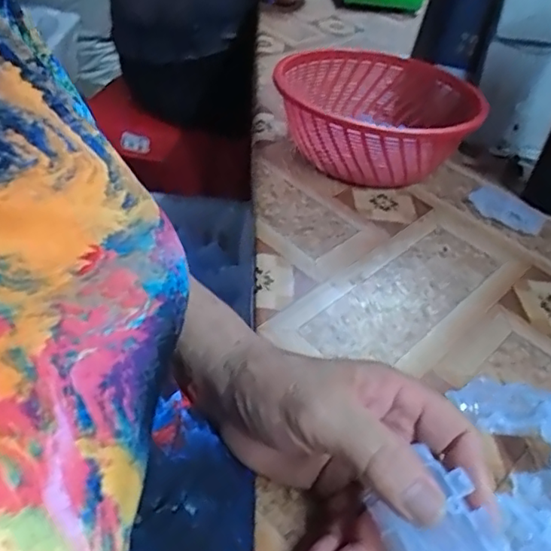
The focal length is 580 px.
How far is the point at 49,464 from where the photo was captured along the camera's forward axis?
154mm

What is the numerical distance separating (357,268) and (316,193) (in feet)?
0.383

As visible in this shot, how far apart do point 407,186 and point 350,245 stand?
125 mm

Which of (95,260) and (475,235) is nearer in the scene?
(95,260)

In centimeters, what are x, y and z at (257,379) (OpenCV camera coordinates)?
(-0.9, 4.9, 27.5)

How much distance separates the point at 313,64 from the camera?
660 millimetres

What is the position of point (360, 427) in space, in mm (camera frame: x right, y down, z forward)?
(36, 65, 249)

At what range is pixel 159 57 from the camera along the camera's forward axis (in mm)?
1164

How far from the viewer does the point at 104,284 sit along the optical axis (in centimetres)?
20.0

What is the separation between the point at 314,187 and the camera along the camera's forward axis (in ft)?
1.859

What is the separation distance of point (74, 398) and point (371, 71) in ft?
1.947

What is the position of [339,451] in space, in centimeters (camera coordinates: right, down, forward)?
(2.7, 7.5, 24.8)

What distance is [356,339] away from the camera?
40.8 centimetres

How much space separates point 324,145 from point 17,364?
0.427 meters

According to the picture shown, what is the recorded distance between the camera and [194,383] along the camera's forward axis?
1.005ft

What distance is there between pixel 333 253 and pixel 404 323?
90 millimetres

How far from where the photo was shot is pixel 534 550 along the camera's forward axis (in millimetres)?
281

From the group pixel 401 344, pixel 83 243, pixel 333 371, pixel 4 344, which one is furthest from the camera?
pixel 401 344

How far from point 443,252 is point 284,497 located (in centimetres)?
28.3

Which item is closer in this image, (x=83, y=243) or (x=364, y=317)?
(x=83, y=243)

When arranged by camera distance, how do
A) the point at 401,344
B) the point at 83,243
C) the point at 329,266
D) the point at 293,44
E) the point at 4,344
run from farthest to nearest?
the point at 293,44 > the point at 329,266 > the point at 401,344 > the point at 83,243 > the point at 4,344

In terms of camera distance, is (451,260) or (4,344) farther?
(451,260)

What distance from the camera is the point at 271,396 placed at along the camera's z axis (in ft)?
0.877
